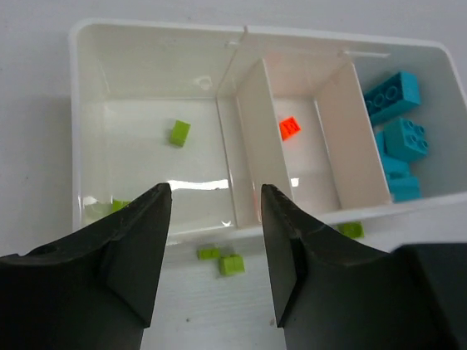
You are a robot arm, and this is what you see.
Ignoring sideways offset, the tray at (156, 60) is ahead of the fingertips along the approach axis by 4.9 inches.
Laterally, the tray at (156, 60) lies away from the gripper tips by 2.0 inches to the left.
